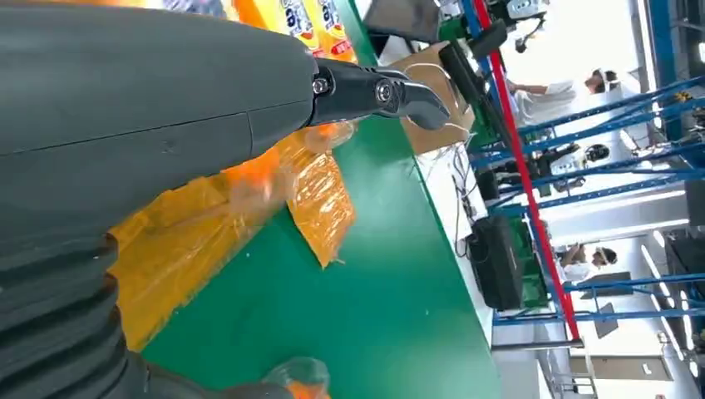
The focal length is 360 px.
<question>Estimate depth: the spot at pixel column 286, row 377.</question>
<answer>The camera is 0.361 m from the spot at pixel column 286, row 377.</answer>
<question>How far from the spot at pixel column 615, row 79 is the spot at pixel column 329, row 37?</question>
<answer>Somewhere around 3.184 m.</answer>
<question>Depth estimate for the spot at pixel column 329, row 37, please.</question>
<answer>Estimated at 0.463 m.</answer>
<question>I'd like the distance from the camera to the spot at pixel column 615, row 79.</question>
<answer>Maybe 2.772 m.</answer>
